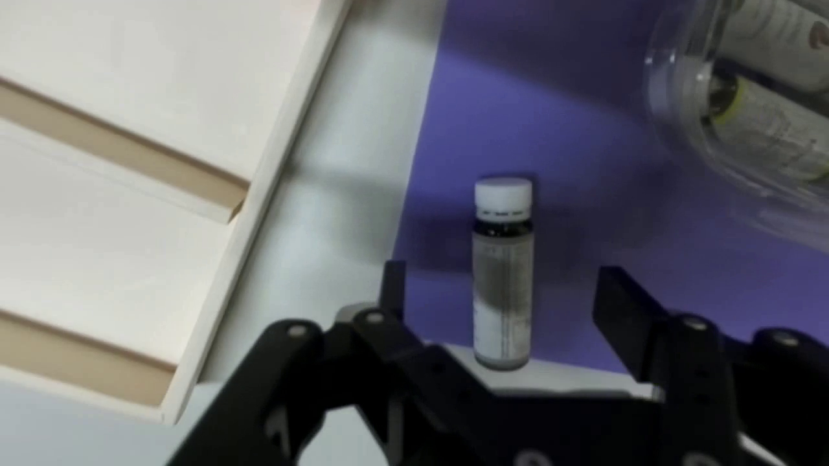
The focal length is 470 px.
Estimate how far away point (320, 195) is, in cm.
19.5
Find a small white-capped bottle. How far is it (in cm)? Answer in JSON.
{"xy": [503, 285], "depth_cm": 19.7}
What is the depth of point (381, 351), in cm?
10.6
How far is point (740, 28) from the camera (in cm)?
17.0
